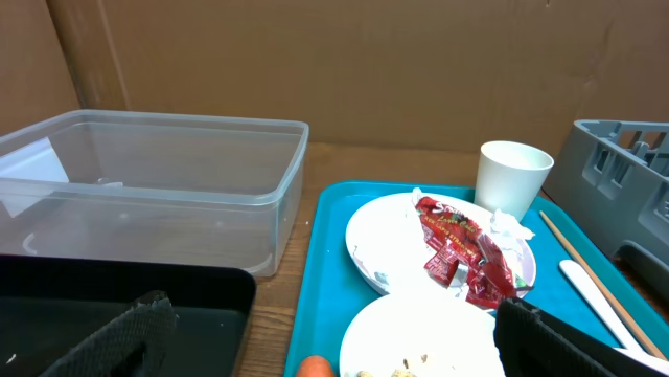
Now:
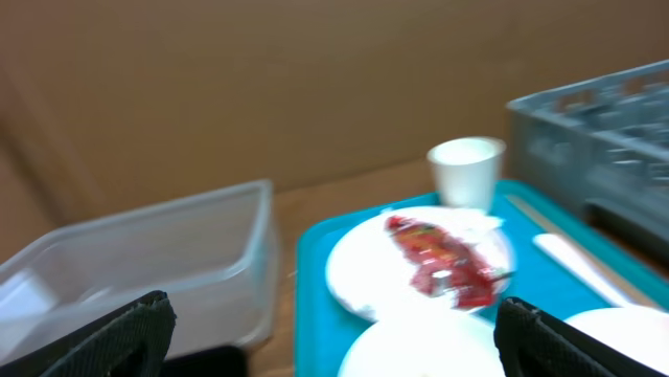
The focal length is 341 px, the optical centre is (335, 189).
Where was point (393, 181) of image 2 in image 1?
[426, 164]
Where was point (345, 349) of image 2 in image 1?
[350, 311]
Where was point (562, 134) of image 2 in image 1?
[625, 168]
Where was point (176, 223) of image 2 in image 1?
[205, 138]
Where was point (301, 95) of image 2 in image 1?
[363, 48]
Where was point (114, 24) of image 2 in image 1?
out of view
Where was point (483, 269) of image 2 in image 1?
[506, 276]
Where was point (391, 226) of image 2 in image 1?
[423, 206]
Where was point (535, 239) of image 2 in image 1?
[562, 263]
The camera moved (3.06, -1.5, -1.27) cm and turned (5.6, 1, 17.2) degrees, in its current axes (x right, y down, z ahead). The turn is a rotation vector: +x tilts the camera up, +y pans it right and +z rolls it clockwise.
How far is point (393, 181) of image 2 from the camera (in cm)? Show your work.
Same point in image 1: (426, 164)
Lens distortion: small
With the camera's turn undone = (426, 164) rotated by (-5.6, -1, -17.2) degrees = (413, 172)
Shift in x = 413 - 393 = 20 px
Pixels from centre = 413 - 335 = 78 px
Depth = (focal length * move right - pixels from centre * move ahead) / shift = (341 * 3.06 - 78 * (-1.27)) / 20 = (1043.46 - (-99.06)) / 20 = 1142.52 / 20 = 57.1 cm
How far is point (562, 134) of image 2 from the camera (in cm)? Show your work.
Same point in image 1: (625, 168)
Lens distortion: small
With the camera's turn undone = (625, 168) rotated by (-5.6, -1, -17.2) degrees = (598, 119)
Shift in x = 598 - 562 = 36 px
Pixels from centre = 598 - 335 = 263 px
Depth = (focal length * move right - pixels from centre * move ahead) / shift = (341 * 3.06 - 263 * (-1.27)) / 36 = (1043.46 - (-334.01)) / 36 = 1377.47 / 36 = 38.3 cm
